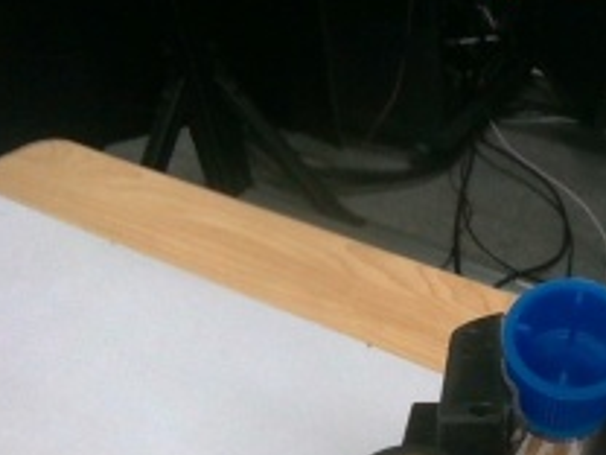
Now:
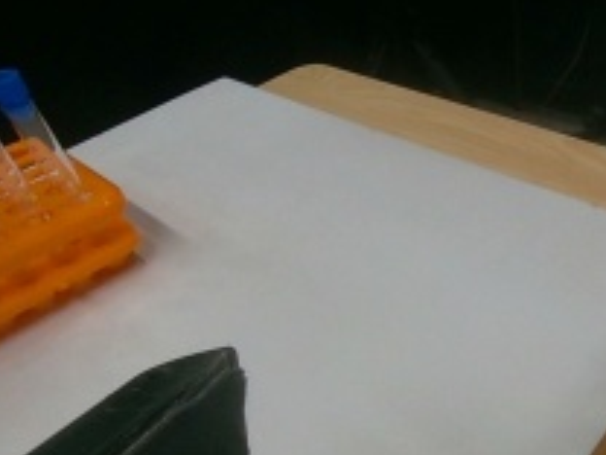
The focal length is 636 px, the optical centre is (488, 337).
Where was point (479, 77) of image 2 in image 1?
[293, 113]
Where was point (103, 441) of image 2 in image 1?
on the gripper
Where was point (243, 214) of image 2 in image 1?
out of view
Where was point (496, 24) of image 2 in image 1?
[307, 60]
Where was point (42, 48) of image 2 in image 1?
out of view
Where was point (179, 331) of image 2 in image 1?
out of view
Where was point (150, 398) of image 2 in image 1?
on the gripper
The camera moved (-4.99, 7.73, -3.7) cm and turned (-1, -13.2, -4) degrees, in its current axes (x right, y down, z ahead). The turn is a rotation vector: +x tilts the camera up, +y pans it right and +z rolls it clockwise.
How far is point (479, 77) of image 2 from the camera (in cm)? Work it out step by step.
Match in image 1: (293, 113)
Lens distortion: small
With the camera's turn undone = (293, 113) rotated by (1, 13.2, 4) degrees = (460, 102)
Disparity in y = 102 - 77 = 25 px
Pixels from centre = 102 - 337 = -235 px
Depth = (focal length * move down - pixels from centre * move ahead) / disparity = (636 * 7.73 - (-235) * (-3.7)) / 25 = (4916.28 - 869.5) / 25 = 4046.78 / 25 = 161.9 cm
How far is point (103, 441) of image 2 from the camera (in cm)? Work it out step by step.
Match in image 1: it moves with the camera, so can't triangulate
Depth: about 6.3 cm
